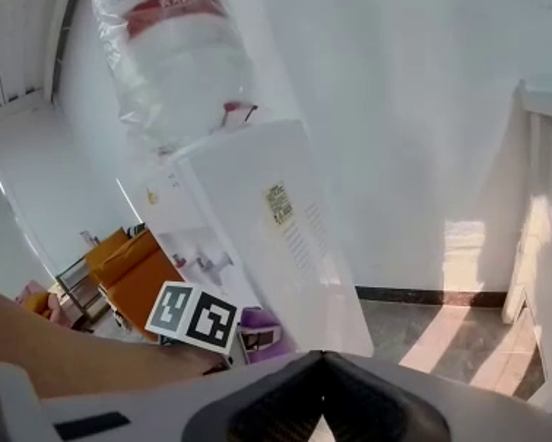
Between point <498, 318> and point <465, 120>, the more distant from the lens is point <498, 318>.
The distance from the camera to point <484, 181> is 17.4 inches.
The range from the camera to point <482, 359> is 17.3 inches.
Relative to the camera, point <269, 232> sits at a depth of 14.0 inches.
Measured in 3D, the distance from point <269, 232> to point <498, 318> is 35.8 inches.
